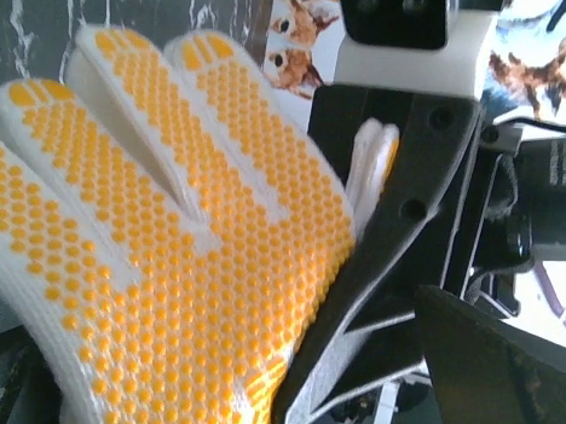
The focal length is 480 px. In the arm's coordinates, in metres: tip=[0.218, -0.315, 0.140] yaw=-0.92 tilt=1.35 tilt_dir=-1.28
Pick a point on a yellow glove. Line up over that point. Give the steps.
Yellow glove: pixel (161, 227)
Where the gripper would land: (269, 291)
Error right in the picture ≈ -0.001 m
Error up in the picture ≈ 0.045 m
Picture right, in the arm's axes = (cos(yaw), sin(yaw)) = (cos(-0.92), sin(-0.92)) = (0.606, -0.796)
Picture up, in the arm's axes = (-sin(yaw), cos(yaw)) = (0.796, 0.606)
Move = error right × picture right + error up × picture up = -0.001 × (0.606, -0.796) + 0.045 × (0.796, 0.606) = (0.035, 0.028) m
Goal = tip + move = (0.218, -0.315) + (0.035, 0.028) = (0.253, -0.287) m
Distance to move = √(0.035² + 0.028²) = 0.045 m
Lined up to begin with (within 0.02 m)? 0.045 ≥ 0.02, so no
